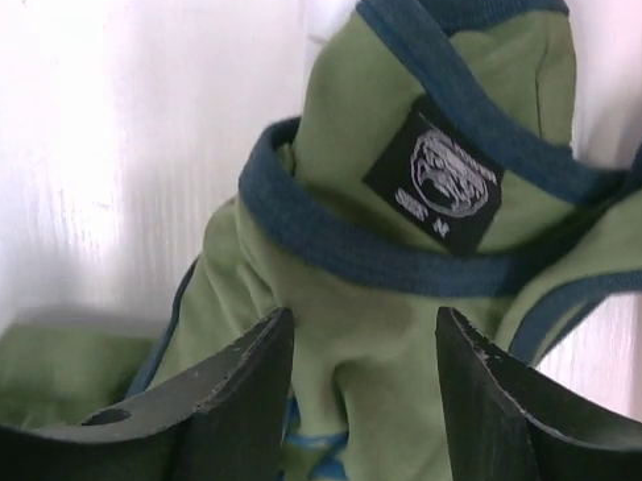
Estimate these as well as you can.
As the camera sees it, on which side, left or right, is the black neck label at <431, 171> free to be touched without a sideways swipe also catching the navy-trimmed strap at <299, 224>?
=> right
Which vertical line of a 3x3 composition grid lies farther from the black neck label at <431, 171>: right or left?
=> left
